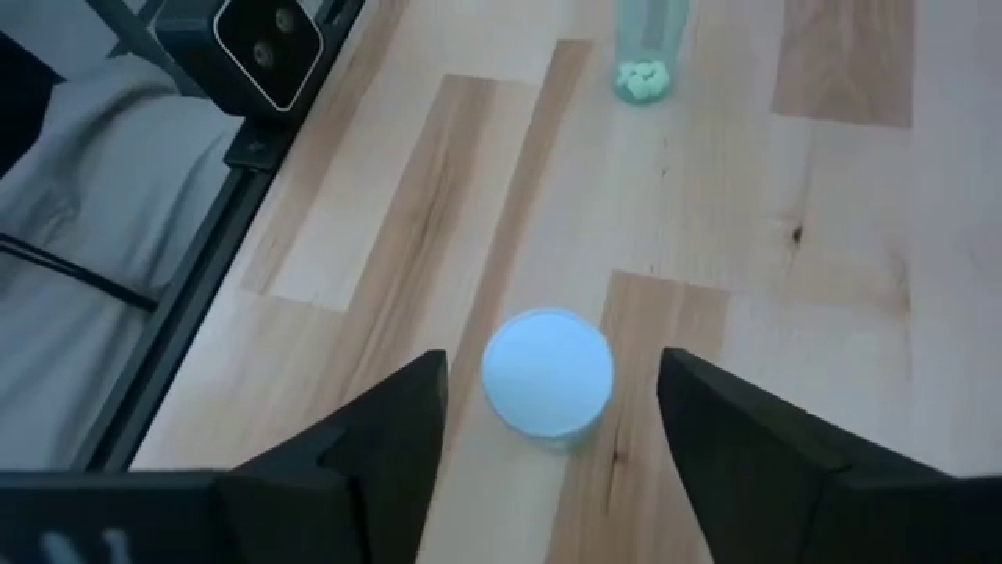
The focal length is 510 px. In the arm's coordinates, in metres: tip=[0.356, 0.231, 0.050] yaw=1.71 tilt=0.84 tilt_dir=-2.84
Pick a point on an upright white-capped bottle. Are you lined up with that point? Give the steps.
Upright white-capped bottle: at (547, 372)
Going straight down, the gripper lands at: (556, 371)
Offset right in the picture ≈ 0.000 m
Offset up in the picture ≈ -0.003 m
Picture right, in the arm's axes = (cos(yaw), sin(yaw)) = (cos(1.71), sin(1.71)) = (-0.139, 0.990)
Picture up, in the arm's axes = (-sin(yaw), cos(yaw)) = (-0.990, -0.139)
Move = offset right * picture right + offset up * picture up = 0.000 * (-0.139, 0.990) + (-0.003) * (-0.990, -0.139) = (0.003, 0.000) m
Target = tip + move = (0.356, 0.231) + (0.003, 0.000) = (0.359, 0.231) m
Distance to move = sqrt(0.003^2 + 0.000^2) = 0.003 m
Lined up (within 0.02 m)? 0.003 < 0.02, so yes
